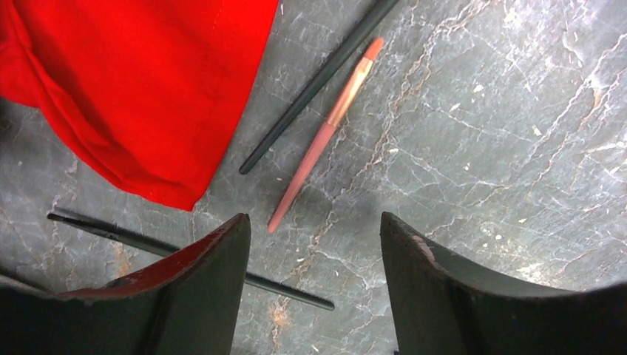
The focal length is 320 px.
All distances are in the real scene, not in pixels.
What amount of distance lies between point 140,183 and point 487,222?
166 millimetres

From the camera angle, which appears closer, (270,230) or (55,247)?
(270,230)

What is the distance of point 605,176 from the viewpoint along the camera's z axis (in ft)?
0.46

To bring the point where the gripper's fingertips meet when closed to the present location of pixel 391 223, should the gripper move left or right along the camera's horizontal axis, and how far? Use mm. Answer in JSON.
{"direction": "right", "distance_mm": 30}

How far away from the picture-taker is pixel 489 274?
0.08m

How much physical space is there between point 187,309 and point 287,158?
8.3 cm

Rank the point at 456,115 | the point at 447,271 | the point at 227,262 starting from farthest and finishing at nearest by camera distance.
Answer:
1. the point at 456,115
2. the point at 227,262
3. the point at 447,271

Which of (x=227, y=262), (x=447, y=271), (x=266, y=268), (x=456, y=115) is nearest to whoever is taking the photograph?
(x=447, y=271)

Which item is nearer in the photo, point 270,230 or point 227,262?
point 227,262

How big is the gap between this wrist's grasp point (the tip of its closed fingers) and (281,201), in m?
0.02

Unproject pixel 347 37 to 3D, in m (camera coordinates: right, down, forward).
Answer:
(0.011, -0.052, 0.118)

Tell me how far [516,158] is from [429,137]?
0.04m

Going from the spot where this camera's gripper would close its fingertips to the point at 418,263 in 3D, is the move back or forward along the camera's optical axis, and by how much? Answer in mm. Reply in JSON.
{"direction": "back", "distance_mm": 59}

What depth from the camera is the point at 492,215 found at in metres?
0.15

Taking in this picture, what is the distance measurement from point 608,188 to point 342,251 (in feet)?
0.41

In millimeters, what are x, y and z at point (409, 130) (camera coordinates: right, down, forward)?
(39, -20, 136)

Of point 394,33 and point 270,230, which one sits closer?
point 394,33

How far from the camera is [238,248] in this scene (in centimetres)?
12.4

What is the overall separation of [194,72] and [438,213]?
12.6 centimetres

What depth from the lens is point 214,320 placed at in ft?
0.32

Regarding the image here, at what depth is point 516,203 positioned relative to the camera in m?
0.15

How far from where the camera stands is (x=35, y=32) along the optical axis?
120 millimetres

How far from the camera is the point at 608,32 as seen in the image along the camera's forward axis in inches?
4.45

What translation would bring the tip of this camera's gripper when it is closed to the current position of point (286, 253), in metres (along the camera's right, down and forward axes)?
(-0.016, 0.022, 0.025)

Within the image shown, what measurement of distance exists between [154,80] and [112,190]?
6.9 centimetres

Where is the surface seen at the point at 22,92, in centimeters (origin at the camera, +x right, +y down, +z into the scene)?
(-11.5, -3.4, 12.4)

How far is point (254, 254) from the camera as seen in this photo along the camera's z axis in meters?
0.18
